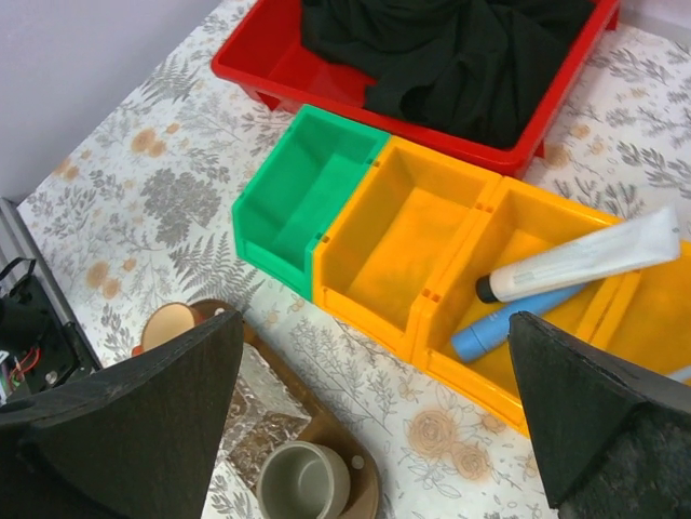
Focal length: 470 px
Estimate how far from the lens the spot at (50, 323) is.
A) 0.64m
B) 0.40m
=> A)
Estimate how far from the lens the spot at (405, 387) is.
A) 0.44m
B) 1.12m
C) 0.70m
=> A)
Estimate how far from the lens the spot at (86, 218) is.
A) 0.45m
B) 0.72m
=> B)
Estimate how far from the lens the spot at (307, 328) is.
A) 0.50m
B) 0.25m
=> A)
Estimate how far from the lens the spot at (116, 200) is.
A) 0.71m
B) 0.20m
C) 1.33m
D) 0.38m
=> A)
Estimate how far from the lens the spot at (287, 182) is.
A) 0.54m
B) 2.57m
C) 0.25m
D) 1.18m
=> A)
Given 0.88m, is the spot at (241, 117) nearer the camera than that?
A) No
B) Yes
=> B)
